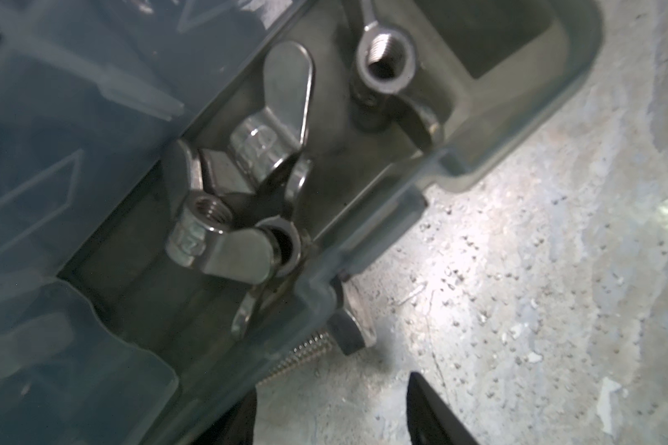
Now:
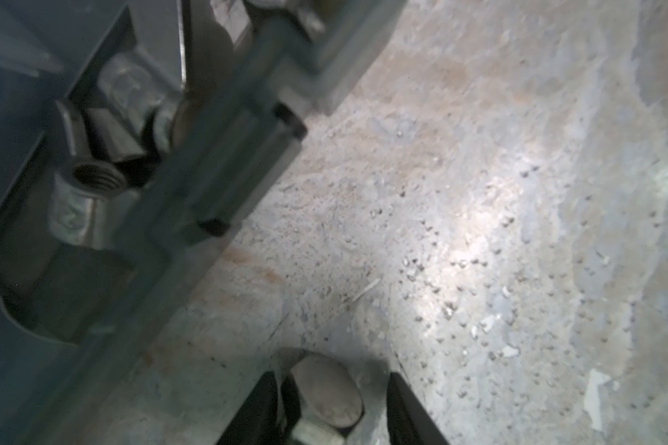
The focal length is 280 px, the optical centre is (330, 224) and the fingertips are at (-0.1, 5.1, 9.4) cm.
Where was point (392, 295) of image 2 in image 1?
[433, 301]
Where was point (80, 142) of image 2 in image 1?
[197, 177]
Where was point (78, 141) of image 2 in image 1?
[196, 177]
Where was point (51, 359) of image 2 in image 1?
[123, 361]
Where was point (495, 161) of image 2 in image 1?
[530, 189]
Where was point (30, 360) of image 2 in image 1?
[107, 361]
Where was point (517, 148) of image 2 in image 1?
[550, 179]
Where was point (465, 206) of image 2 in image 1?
[503, 226]
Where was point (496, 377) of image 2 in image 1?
[521, 380]
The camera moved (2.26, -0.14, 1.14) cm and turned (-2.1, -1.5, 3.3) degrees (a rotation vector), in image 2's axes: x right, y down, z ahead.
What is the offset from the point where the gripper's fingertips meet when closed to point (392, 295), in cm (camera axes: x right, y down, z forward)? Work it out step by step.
Same point in image 1: (433, 301)
Lens distortion: small
Without the rotation = (433, 301) rotated by (2.1, 1.5, -3.3) degrees = (444, 285)
Disparity in x = 444 − 392 = 52 px
Pixels from centre = 444 − 330 = 114 px
Depth = (focal length × move right − pixels from centre × move ahead) / disparity = (280 × 2.26 − 114 × 1.14) / 52 = (632.8 − 129.96) / 52 = 502.84 / 52 = 9.7 cm
Right of the camera ≈ 2.1 cm
Down from the camera ≈ 2.3 cm
From the fingertips = (right, down, depth) − fingertips = (2.1, 2.3, 9.7) − (-0.1, 5.1, 9.4) = (2.2, -2.8, 0.3) cm
Between the fingers? no
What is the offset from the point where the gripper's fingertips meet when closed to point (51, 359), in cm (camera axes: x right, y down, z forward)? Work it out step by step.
Same point in image 1: (123, 361)
Lens distortion: small
Without the rotation = (123, 361) rotated by (2.1, 1.5, -3.3) degrees = (145, 357)
Disparity in x = 145 − 51 = 94 px
Pixels from centre = 145 − 330 = -185 px
Depth = (focal length × move right − pixels from centre × move ahead) / disparity = (280 × 2.26 − (-185) × 1.14) / 94 = (632.8 − (-210.9)) / 94 = 843.7 / 94 = 9.0 cm
Right of the camera ≈ -9.0 cm
Down from the camera ≈ 4.0 cm
From the fingertips = (right, down, depth) − fingertips = (-9.0, 4.0, 9.0) − (-0.1, 5.1, 9.4) = (-8.9, -1.1, -0.4) cm
Between the fingers? no
